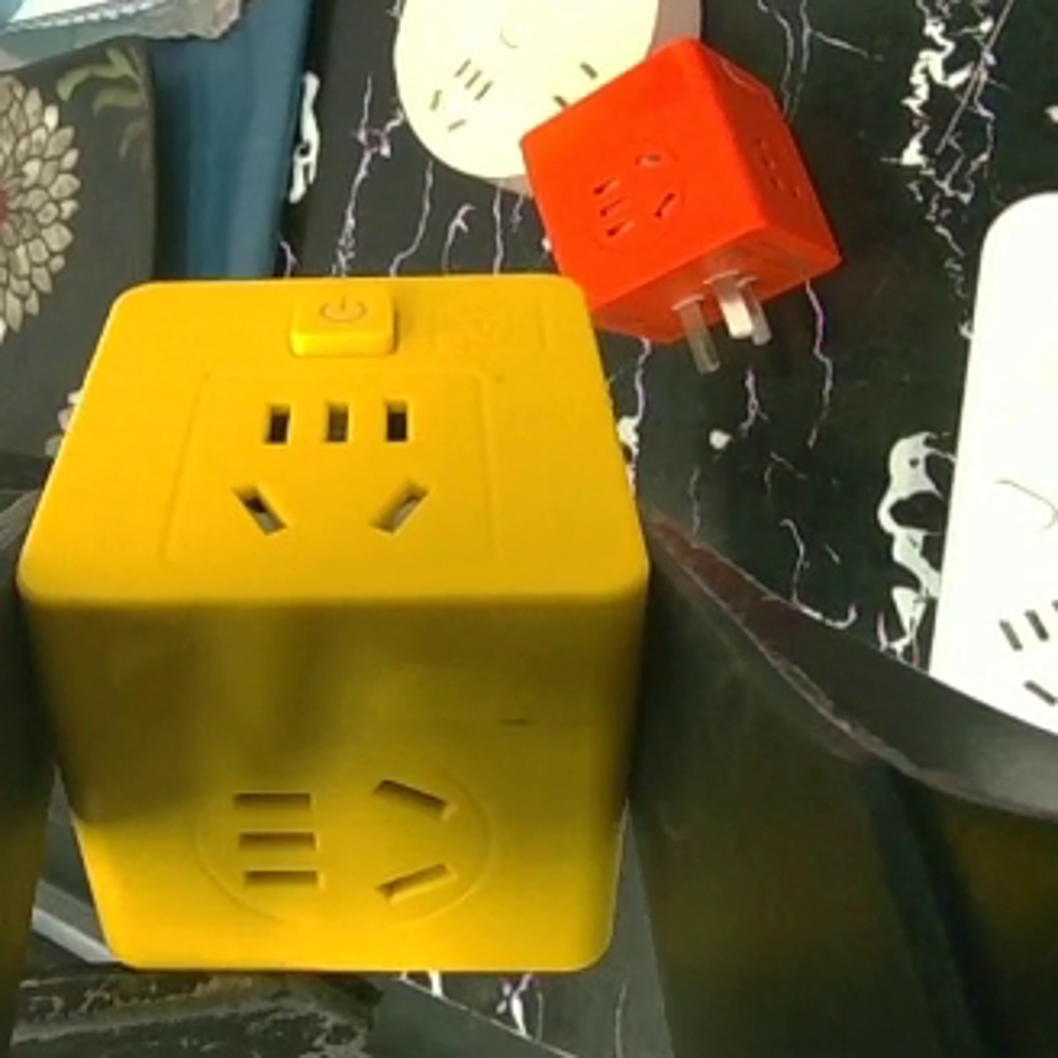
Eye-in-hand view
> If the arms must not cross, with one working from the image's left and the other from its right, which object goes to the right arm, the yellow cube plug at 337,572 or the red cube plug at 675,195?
the red cube plug
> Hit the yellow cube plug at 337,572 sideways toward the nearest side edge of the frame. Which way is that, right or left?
left
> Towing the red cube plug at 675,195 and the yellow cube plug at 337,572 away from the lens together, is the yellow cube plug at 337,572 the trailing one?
yes
